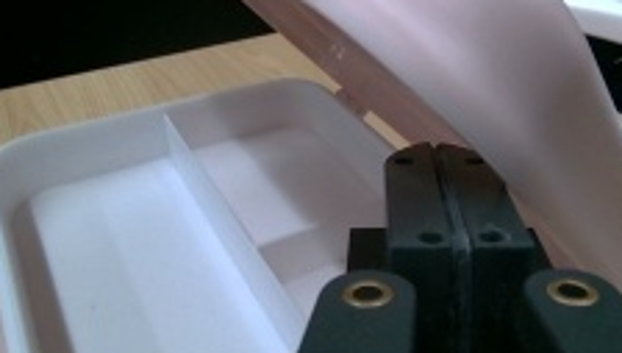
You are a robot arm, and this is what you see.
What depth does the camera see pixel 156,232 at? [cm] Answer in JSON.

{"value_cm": 26.3}

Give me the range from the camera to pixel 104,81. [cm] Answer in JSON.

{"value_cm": 59.0}

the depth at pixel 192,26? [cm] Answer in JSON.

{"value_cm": 115.3}

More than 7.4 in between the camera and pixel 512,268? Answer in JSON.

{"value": false}

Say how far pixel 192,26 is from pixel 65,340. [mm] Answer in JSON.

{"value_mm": 1000}

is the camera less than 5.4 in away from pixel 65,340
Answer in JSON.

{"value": false}

